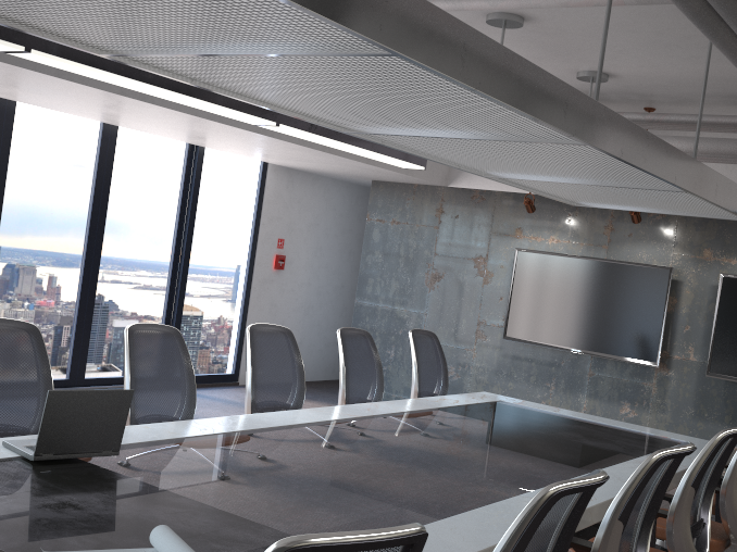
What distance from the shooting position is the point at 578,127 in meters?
4.09

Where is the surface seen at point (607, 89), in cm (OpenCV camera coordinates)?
(203, -159, 822)

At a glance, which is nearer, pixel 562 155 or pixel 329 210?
pixel 562 155

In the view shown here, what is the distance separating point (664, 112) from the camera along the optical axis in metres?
8.91

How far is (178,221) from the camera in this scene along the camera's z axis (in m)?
9.96

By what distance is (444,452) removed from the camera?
488 centimetres

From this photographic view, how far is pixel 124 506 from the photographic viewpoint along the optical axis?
3.18m

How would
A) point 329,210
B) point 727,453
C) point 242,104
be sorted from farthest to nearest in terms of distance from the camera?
point 329,210 > point 242,104 > point 727,453

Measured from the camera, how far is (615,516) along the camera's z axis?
339 centimetres

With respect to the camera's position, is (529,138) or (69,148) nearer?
(529,138)

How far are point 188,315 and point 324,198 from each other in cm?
257

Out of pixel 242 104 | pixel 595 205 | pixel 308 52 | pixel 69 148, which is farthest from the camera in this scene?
pixel 69 148

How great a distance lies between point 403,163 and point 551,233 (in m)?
2.68

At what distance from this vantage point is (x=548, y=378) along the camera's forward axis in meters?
9.85

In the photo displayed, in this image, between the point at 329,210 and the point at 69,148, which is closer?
the point at 69,148

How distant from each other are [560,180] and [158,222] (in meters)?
4.99

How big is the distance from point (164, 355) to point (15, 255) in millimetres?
3962

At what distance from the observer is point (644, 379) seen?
9.32 metres

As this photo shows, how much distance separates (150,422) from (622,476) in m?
2.41

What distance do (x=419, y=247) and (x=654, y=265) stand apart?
267 centimetres

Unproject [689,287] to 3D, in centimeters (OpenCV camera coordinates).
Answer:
(302, 11, 913)

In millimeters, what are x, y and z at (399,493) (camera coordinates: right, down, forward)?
(124, 877, 3895)

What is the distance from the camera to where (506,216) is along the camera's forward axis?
1021cm
